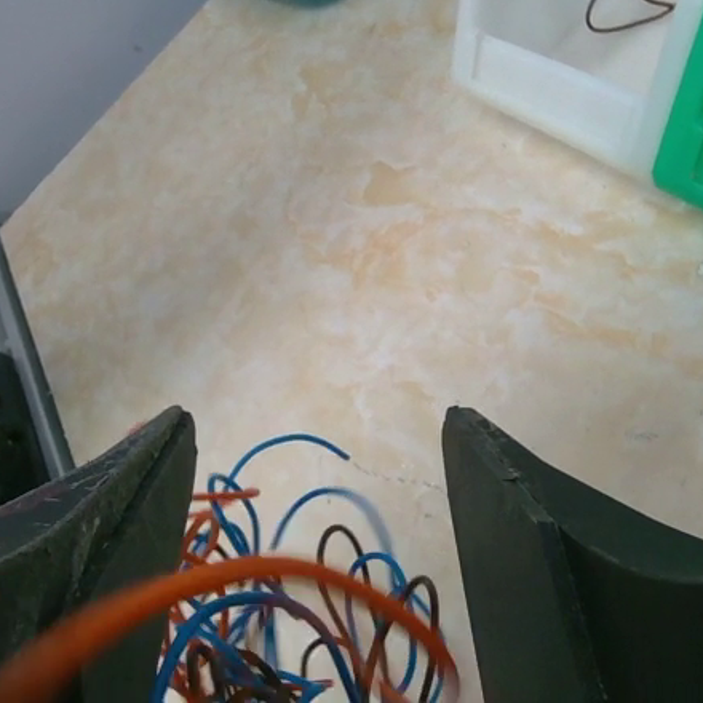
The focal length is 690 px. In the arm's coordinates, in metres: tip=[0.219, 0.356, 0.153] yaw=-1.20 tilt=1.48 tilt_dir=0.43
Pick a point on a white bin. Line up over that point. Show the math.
White bin: at (587, 83)
Where the gripper would land: (524, 568)
Error right in the image ≈ 0.070 m
Error up in the image ≈ 0.163 m
Image right, in the arm's axes = (cos(yaw), sin(yaw)) = (cos(-1.20), sin(-1.20)) = (0.362, -0.932)
Image up, in the arm's axes = (-sin(yaw), cos(yaw)) = (0.932, 0.362)
Move = error right × image right + error up × image up = 0.070 × (0.362, -0.932) + 0.163 × (0.932, 0.362) = (0.177, -0.006) m
Target = tip + move = (0.219, 0.356) + (0.177, -0.006) = (0.396, 0.350) m
Length of the move = √(0.177² + (-0.006)²) = 0.177 m
Lined up before moving (within 0.02 m)? 0.177 ≥ 0.02, so no
